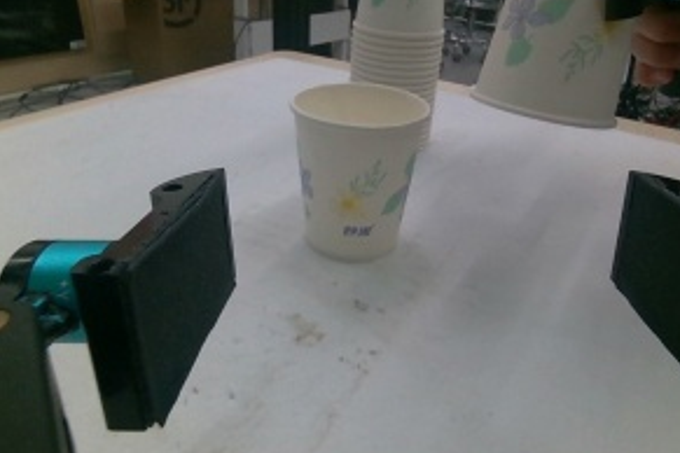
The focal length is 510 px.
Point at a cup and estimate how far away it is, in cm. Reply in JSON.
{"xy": [351, 211], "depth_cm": 25.6}
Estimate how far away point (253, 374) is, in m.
0.20
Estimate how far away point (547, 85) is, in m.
0.22
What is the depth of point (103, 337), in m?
0.07
